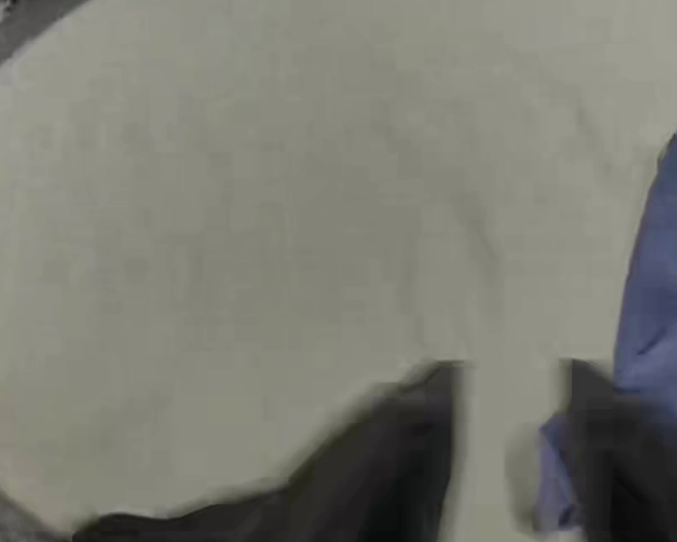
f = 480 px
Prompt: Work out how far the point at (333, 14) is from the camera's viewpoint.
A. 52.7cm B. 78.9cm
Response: A.

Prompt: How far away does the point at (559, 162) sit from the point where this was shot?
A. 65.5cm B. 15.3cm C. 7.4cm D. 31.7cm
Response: D.

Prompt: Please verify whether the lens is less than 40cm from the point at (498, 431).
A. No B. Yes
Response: B.

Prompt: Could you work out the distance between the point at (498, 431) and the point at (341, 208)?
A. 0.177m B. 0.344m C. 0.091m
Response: A.

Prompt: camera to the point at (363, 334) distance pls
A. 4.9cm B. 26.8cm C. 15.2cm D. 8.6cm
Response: B.

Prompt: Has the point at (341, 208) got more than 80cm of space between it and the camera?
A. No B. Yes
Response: A.

